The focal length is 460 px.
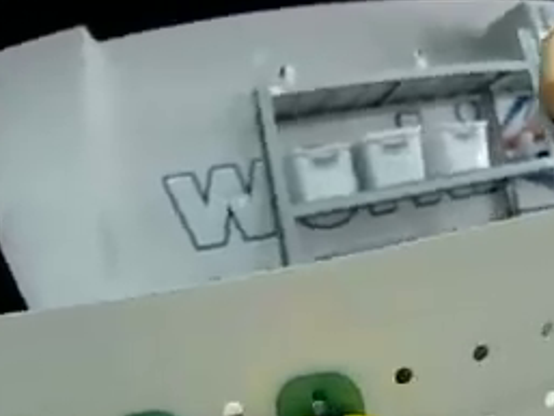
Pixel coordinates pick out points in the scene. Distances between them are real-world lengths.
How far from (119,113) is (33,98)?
0.564 m

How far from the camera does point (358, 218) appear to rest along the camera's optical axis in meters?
2.670

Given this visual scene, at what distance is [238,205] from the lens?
104.46 inches

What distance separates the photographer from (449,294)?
12.7 centimetres

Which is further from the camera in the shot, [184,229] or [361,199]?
[184,229]

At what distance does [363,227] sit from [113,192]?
4.884 feet

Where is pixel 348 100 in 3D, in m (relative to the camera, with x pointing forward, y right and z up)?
(2.456, 0.386, 0.594)

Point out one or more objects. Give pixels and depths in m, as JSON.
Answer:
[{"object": "green hook", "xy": [322, 406], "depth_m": 0.121}]

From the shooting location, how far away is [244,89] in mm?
2692

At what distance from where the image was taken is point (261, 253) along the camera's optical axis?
2645mm

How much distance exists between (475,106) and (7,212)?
3.008 m

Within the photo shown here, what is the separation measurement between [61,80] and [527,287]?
2827mm

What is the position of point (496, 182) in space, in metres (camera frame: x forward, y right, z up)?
(2.692, 1.402, 0.165)

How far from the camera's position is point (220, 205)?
2.648m

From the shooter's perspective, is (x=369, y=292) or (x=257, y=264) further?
(x=257, y=264)

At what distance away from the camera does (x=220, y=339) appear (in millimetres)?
124

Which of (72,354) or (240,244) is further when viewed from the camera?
(240,244)

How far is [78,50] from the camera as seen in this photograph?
2491 millimetres
